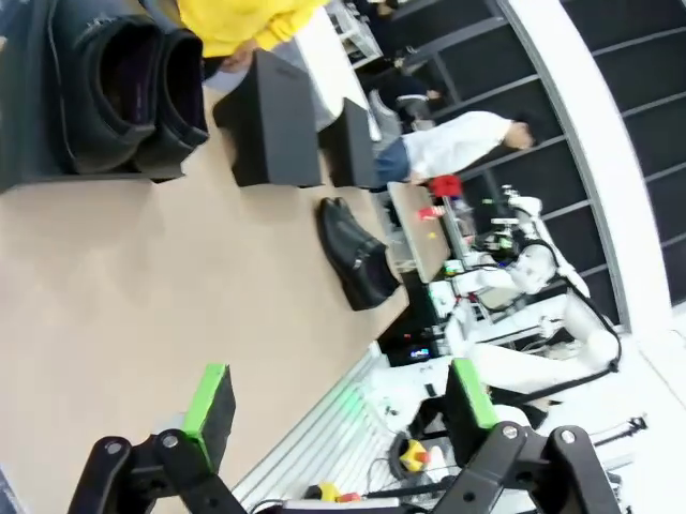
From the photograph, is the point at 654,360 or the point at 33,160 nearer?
the point at 33,160

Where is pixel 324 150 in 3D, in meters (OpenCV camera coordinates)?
(-0.048, -0.304, 1.019)

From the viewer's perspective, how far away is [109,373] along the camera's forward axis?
32.4 cm

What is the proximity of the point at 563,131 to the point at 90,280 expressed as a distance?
183.68 inches

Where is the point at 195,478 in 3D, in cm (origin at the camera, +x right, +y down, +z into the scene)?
(-3.8, 5.6, 8.5)

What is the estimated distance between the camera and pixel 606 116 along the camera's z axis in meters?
3.34

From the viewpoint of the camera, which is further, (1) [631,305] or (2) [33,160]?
(1) [631,305]

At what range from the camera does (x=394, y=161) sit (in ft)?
7.46

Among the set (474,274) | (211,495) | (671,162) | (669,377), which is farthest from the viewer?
(671,162)

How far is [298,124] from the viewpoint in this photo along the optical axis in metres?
0.71

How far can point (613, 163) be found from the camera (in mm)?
3399

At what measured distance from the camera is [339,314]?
807 mm

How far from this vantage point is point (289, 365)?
0.60m

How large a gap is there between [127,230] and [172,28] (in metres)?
0.23

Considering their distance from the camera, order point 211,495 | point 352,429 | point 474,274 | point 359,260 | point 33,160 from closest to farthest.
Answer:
1. point 211,495
2. point 33,160
3. point 359,260
4. point 352,429
5. point 474,274

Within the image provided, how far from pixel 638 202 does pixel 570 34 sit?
79.75 inches

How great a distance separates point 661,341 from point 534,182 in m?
2.33

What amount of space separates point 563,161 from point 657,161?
1180 mm

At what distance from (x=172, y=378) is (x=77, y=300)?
137 mm

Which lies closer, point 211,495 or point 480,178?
point 211,495

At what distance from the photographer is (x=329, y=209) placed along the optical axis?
0.85 metres

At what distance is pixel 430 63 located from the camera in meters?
4.25

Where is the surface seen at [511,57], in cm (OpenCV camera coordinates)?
(198.4, -241.0, 381.4)
